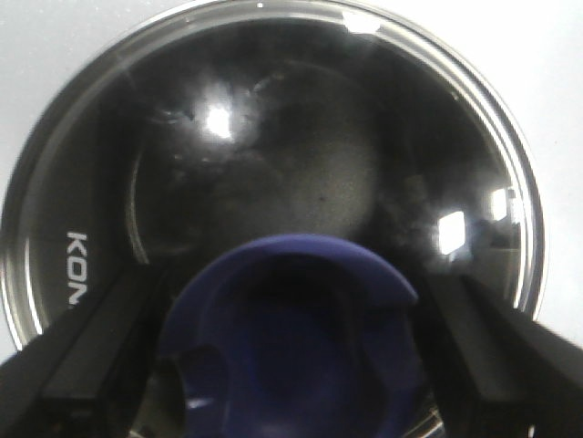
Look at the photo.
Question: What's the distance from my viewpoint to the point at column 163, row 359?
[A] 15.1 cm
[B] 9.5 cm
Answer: [B] 9.5 cm

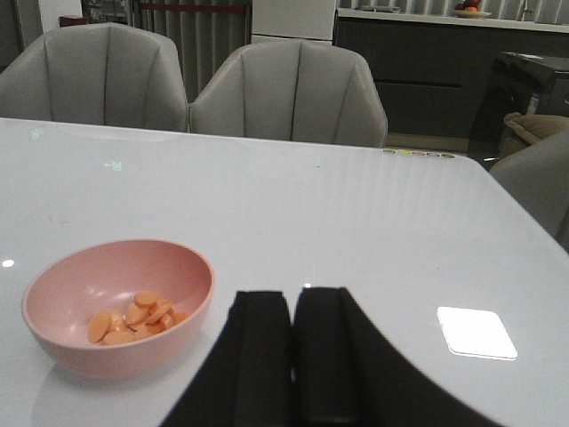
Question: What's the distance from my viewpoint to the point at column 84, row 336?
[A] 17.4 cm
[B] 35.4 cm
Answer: [B] 35.4 cm

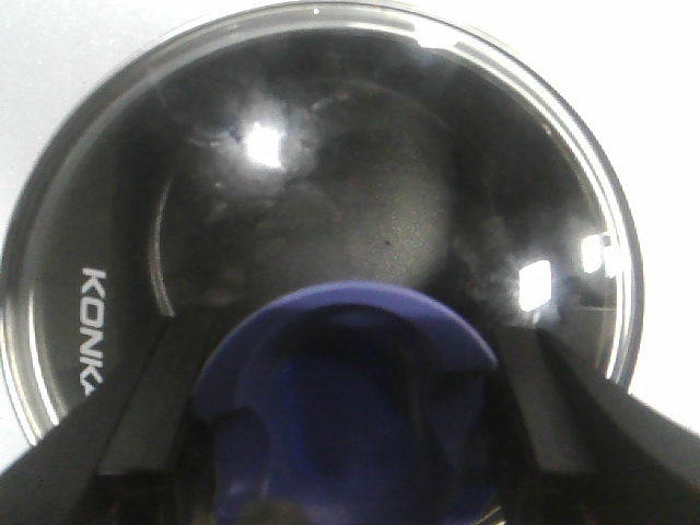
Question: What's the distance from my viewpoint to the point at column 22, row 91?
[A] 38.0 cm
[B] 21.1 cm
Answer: [B] 21.1 cm

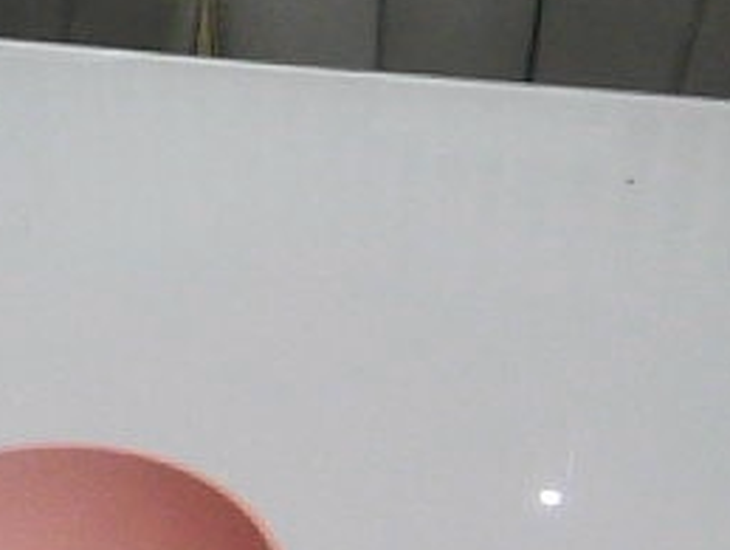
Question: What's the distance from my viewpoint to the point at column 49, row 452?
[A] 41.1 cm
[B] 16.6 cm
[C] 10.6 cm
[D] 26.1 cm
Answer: [A] 41.1 cm

